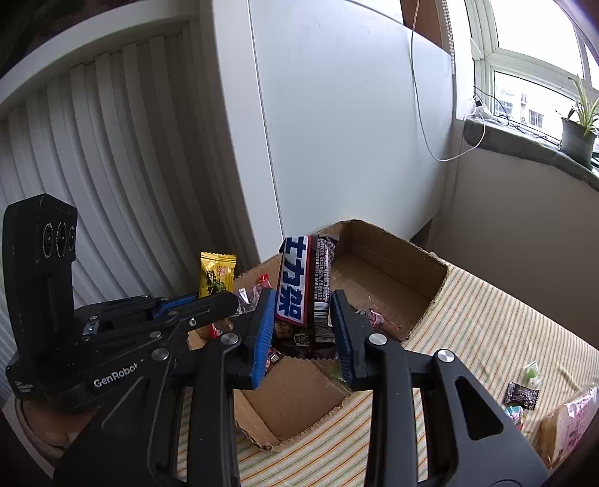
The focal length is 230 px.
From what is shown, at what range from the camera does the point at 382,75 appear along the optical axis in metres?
0.272

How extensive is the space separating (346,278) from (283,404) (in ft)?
0.599

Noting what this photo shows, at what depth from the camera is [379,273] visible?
0.304m

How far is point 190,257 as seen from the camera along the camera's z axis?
0.347m

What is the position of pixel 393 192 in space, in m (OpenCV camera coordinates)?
(0.179, -0.086, 0.416)

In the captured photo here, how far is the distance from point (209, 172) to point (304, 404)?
29.6cm

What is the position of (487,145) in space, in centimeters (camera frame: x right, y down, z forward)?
(52.6, -25.7, 44.8)

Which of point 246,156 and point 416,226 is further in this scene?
point 416,226

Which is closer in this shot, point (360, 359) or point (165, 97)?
point (360, 359)

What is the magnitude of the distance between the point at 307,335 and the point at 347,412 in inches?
5.63

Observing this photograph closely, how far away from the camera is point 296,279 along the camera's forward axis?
108 mm

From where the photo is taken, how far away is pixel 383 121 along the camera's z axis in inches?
12.44

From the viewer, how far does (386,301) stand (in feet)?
0.870

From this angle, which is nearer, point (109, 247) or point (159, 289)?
point (109, 247)

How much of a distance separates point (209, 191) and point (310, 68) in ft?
0.716

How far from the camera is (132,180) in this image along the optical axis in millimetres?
243

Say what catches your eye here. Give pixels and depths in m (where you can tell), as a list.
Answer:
- striped cloth (487, 337): 0.191 m
- white wall panel (337, 131): 0.265 m
- pink-wrapped pack (569, 427)

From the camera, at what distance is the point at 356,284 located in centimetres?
29.4
